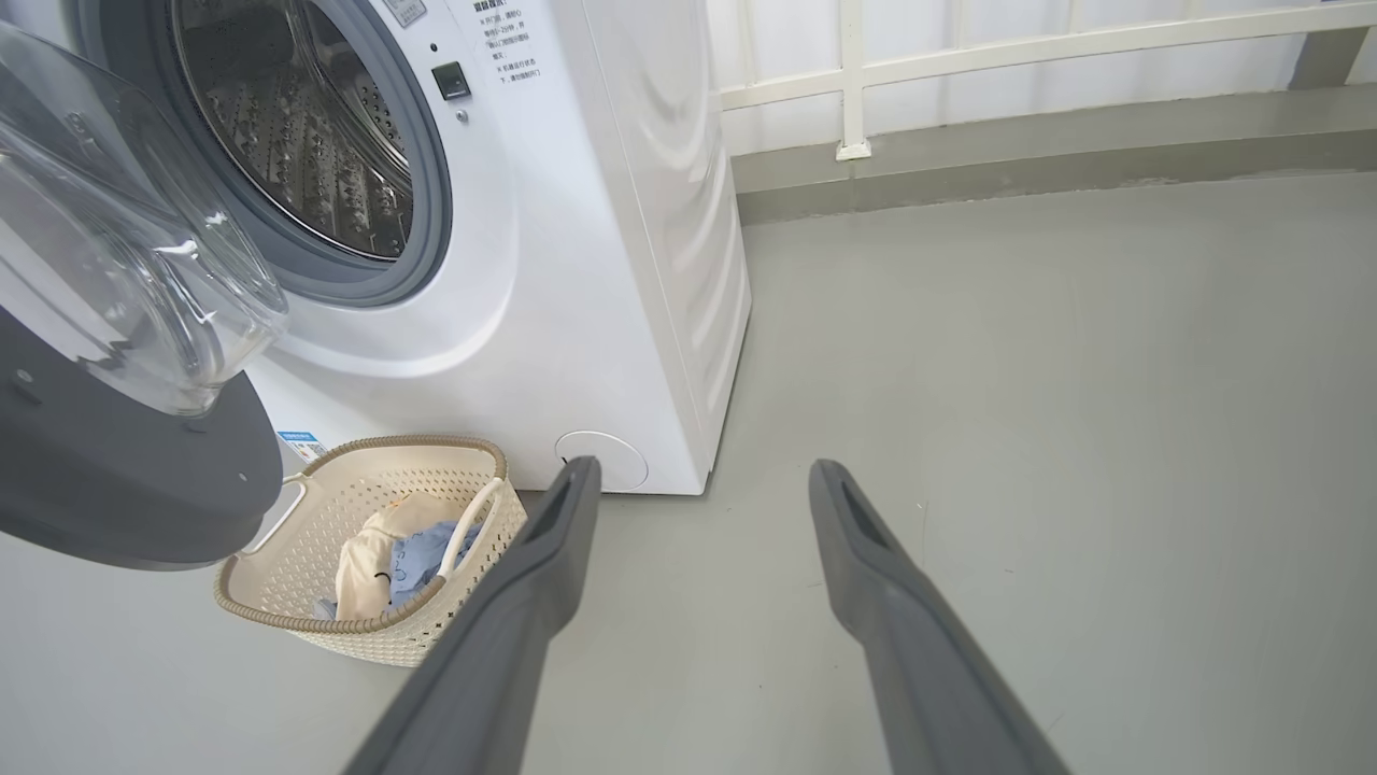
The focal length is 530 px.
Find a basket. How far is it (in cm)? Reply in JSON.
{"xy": [274, 579], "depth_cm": 54.1}
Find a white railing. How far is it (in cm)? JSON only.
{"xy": [863, 73], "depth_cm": 98.1}
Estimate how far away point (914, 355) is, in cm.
69.0
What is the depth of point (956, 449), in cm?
56.2
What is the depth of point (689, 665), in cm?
45.6
